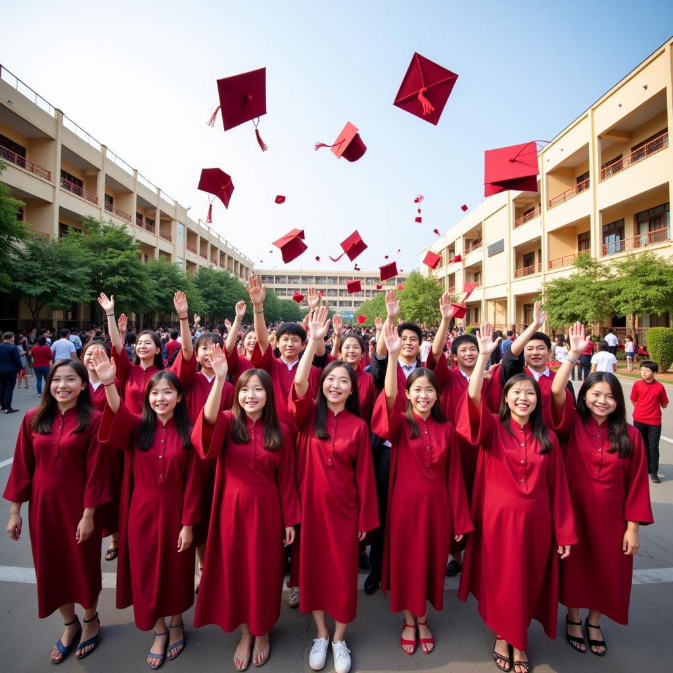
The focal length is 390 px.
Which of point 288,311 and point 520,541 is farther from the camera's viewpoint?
point 288,311

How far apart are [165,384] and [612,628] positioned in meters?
3.31

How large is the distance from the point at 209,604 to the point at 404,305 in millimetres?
26582

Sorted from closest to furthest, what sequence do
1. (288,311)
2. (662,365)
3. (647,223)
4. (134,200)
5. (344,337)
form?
(344,337) → (662,365) → (647,223) → (134,200) → (288,311)

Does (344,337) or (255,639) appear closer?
(255,639)

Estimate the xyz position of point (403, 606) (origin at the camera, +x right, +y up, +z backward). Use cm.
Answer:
(42, -169, -246)

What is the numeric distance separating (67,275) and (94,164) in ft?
36.2

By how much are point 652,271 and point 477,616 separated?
15.6m

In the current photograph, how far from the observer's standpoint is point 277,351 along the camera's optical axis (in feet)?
23.0

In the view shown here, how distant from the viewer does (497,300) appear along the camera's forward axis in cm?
2922

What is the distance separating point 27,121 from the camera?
17297 mm

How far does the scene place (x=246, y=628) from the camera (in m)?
2.37

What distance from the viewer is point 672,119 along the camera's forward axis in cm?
1420

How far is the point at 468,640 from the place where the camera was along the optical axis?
246 centimetres

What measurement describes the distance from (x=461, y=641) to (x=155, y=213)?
3482 centimetres

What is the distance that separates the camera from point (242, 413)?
2.45m

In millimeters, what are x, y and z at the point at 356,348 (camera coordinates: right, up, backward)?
(184, -106, -3600)

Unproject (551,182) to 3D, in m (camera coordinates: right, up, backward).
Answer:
(12.20, 8.74, -22.20)

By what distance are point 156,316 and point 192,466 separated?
31.4 metres

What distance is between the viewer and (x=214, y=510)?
93.4 inches

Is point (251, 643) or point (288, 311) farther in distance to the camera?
point (288, 311)

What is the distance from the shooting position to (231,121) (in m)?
3.84

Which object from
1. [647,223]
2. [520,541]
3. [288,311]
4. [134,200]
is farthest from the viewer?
[288,311]
